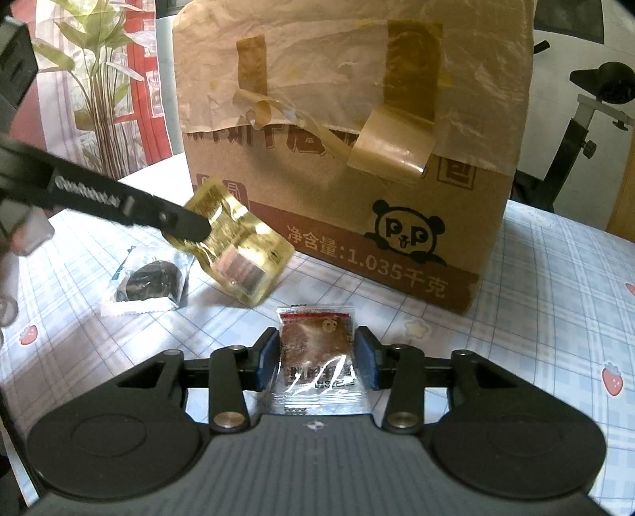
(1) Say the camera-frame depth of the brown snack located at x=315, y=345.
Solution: Looking through the camera, the brown snack located at x=315, y=345 is about 0.142 meters away.
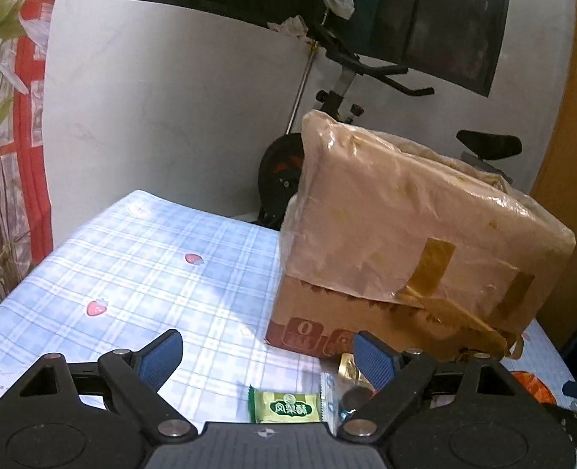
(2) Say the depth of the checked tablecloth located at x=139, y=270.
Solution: Looking through the camera, the checked tablecloth located at x=139, y=270 is about 0.377 meters away.
